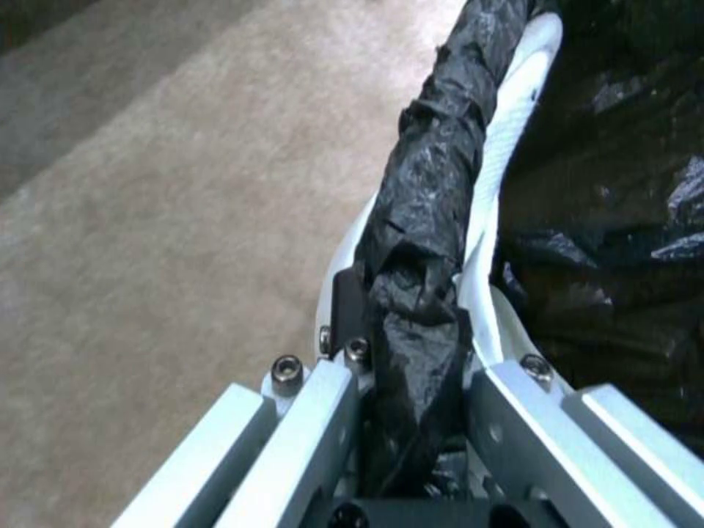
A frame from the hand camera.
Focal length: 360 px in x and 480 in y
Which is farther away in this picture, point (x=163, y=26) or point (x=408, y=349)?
Point (x=163, y=26).

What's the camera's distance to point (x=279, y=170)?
19.7 inches.

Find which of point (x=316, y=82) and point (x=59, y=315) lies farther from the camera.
Point (x=316, y=82).

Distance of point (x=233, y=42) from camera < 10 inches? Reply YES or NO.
NO.

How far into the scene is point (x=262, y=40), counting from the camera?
22.2 inches.

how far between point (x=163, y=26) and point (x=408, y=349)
22.7 inches.

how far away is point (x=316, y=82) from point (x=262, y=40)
3.8 inches.

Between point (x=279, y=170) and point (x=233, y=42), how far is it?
7.1 inches.

